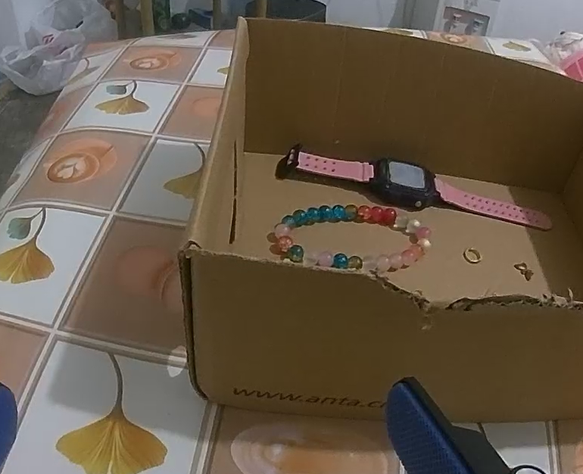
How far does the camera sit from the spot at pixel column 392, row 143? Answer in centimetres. 35.2cm.
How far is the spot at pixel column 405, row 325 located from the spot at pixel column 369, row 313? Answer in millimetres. 15mm.
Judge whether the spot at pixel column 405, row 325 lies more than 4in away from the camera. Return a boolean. True
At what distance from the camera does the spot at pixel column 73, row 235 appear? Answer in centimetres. 28.0cm.
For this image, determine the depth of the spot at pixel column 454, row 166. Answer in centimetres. 36.4cm.
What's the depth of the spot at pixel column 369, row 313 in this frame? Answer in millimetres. 151mm.
